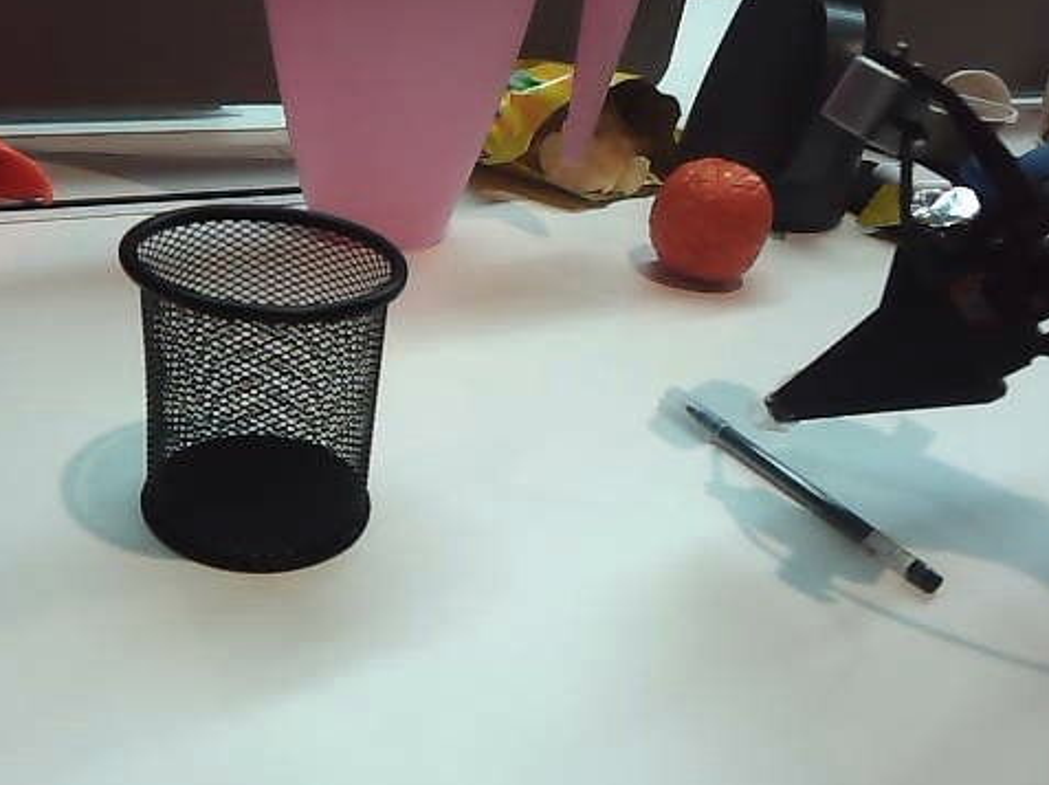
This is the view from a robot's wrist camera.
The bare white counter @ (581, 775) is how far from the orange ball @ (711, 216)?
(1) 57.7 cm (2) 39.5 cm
2
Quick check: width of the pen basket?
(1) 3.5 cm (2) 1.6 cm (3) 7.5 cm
3
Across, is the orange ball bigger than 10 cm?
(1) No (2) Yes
1
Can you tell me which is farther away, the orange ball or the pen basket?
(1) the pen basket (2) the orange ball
2
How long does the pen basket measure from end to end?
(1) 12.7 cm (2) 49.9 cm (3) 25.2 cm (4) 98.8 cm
1
